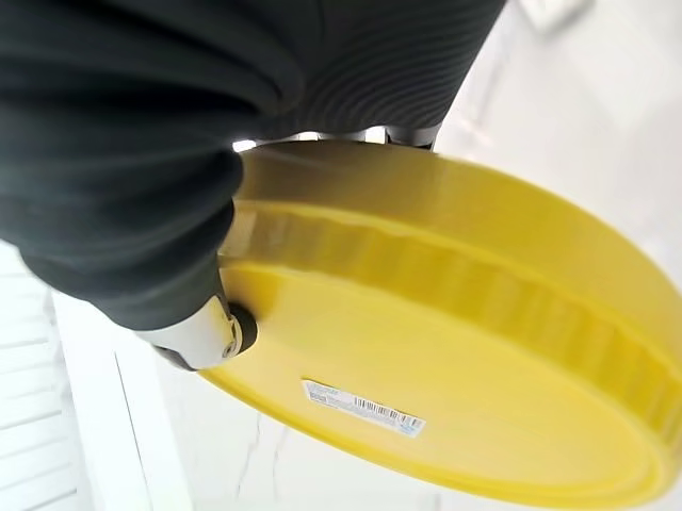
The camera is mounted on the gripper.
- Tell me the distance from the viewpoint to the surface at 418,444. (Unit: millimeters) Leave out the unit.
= 189
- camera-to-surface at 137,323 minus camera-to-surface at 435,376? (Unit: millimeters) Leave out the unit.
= -43
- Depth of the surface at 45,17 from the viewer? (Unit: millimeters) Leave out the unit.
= 32
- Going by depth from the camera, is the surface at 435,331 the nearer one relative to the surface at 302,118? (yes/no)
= no
